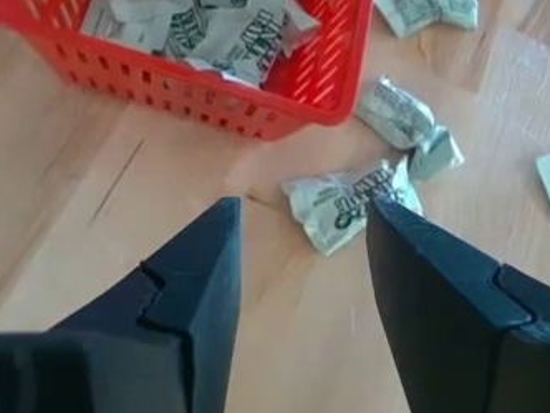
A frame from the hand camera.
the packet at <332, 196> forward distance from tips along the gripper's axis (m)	0.09
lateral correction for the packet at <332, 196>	right
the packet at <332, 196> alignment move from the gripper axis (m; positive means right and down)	[0.02, 0.04]
